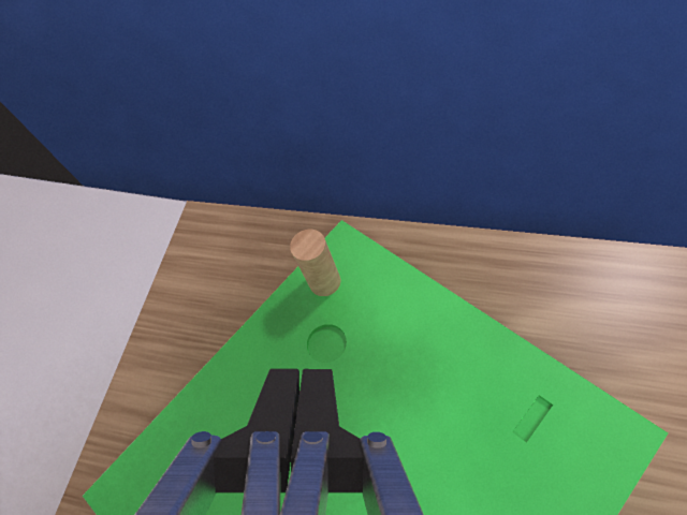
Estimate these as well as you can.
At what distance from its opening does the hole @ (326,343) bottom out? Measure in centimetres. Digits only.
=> 0.3
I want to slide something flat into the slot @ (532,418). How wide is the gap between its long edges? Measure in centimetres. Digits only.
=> 0.7
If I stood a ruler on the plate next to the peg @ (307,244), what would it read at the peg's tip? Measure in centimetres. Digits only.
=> 4.2
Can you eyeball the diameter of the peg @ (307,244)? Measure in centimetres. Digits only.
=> 1.8
